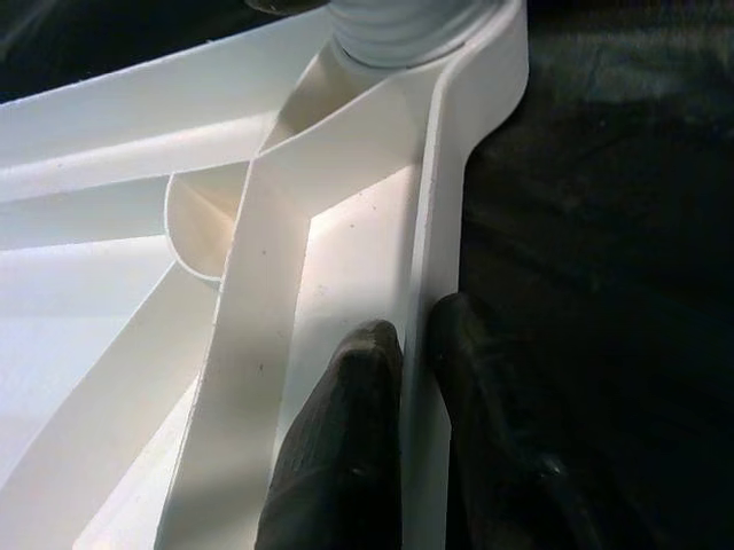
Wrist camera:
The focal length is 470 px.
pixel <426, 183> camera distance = 11 centimetres
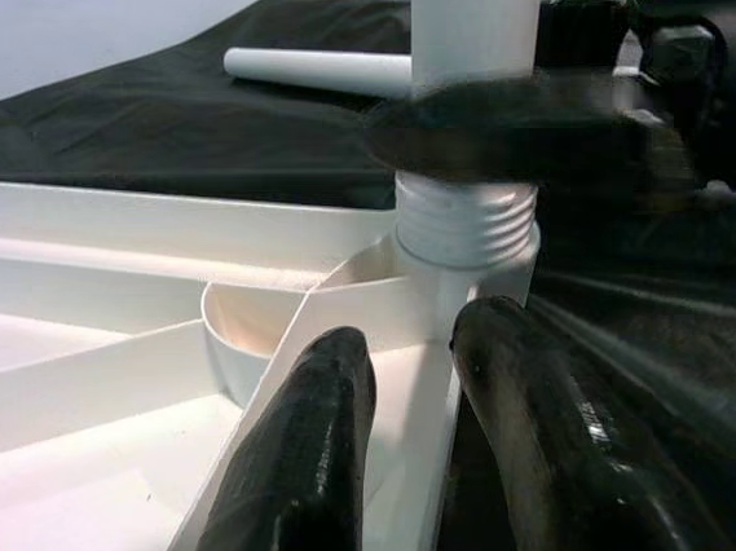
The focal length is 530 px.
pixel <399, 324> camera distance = 18 centimetres
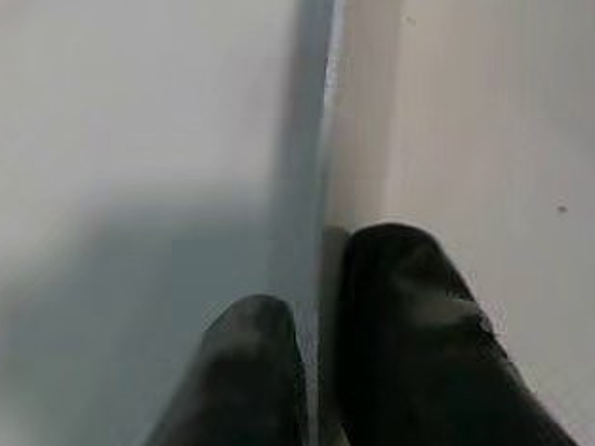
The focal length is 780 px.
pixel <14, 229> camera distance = 16 centimetres
